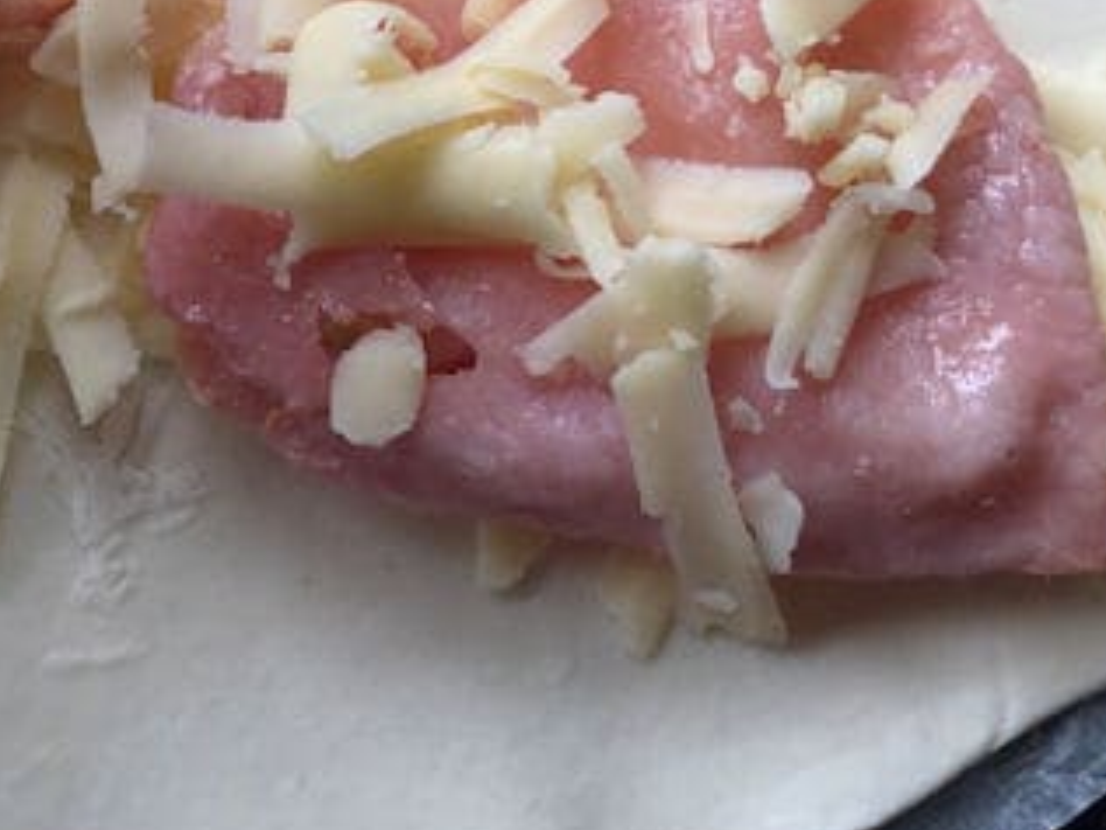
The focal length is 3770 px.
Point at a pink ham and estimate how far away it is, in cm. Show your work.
Location: (554, 453)
Opposite edges: (162, 208), (1100, 355)
Apparent size = sqrt((1100 - 162)^2 + (355 - 208)^2) = 949 px
Actual size: about 8.6 cm
Distance from the camera = focal length * actual size / apparent size = 3770 * 8.6 / 949 = 34.2 cm
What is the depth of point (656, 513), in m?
0.336
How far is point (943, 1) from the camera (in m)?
0.355
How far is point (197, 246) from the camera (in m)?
0.344
